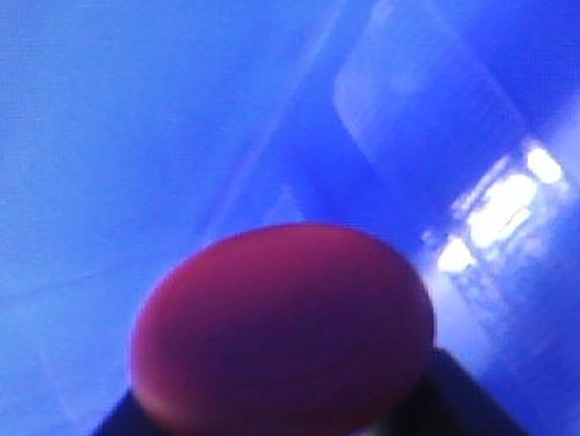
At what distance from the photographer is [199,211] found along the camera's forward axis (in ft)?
0.630

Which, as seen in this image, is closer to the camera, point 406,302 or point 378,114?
point 406,302

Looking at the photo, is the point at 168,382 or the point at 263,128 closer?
the point at 168,382

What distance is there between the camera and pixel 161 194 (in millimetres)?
179

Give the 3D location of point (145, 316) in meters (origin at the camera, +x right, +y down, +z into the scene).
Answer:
(-0.016, 0.011, 0.097)

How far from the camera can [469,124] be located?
13.8cm

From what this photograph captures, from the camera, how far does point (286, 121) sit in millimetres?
171

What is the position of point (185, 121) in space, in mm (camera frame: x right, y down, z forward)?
(-20, -18, 160)

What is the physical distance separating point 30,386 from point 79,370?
0.013 meters

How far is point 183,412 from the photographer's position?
8.7cm

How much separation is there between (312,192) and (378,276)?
0.078 m

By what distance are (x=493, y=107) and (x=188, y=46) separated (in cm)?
5.1

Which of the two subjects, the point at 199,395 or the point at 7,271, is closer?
the point at 199,395

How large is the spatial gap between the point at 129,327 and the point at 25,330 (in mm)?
34

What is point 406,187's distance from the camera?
0.500 feet

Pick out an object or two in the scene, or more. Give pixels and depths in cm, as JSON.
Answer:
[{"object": "red button", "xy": [284, 335], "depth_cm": 9.2}]

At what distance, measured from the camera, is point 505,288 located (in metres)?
0.139

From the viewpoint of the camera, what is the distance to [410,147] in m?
0.150
